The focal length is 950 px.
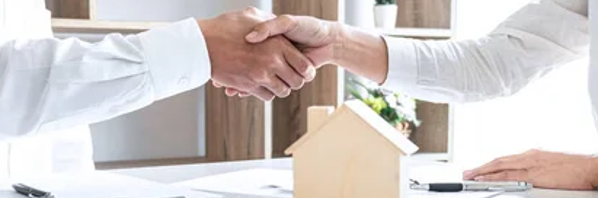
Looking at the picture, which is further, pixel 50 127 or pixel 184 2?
pixel 184 2

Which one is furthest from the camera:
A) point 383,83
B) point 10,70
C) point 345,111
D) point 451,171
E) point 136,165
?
point 136,165

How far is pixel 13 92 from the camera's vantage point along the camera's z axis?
48.3 inches

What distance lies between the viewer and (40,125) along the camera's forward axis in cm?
127

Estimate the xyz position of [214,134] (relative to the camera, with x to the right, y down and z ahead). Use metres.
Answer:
(-0.26, 0.11, 2.94)

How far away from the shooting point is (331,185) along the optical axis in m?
0.96

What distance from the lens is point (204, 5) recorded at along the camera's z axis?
2990mm

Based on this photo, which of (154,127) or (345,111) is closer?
(345,111)

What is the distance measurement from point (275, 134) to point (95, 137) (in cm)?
62

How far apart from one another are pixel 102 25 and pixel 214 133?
2.15ft

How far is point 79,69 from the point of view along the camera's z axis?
123cm

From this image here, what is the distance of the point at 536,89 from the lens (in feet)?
9.18

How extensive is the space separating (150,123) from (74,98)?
5.59ft

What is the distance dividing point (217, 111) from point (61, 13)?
0.61 metres

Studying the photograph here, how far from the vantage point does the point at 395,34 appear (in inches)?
114

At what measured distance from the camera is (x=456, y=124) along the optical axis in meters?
2.93

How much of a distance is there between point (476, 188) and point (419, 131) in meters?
2.00

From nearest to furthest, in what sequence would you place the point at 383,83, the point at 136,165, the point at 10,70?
the point at 10,70
the point at 383,83
the point at 136,165

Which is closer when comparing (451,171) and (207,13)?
(451,171)

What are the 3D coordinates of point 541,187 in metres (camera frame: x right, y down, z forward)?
(0.33, 0.12, 1.30)

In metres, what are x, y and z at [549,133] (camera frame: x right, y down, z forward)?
(0.73, 0.10, 2.79)

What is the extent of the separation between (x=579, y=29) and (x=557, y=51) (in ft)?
0.20

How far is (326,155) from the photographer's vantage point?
3.17 ft
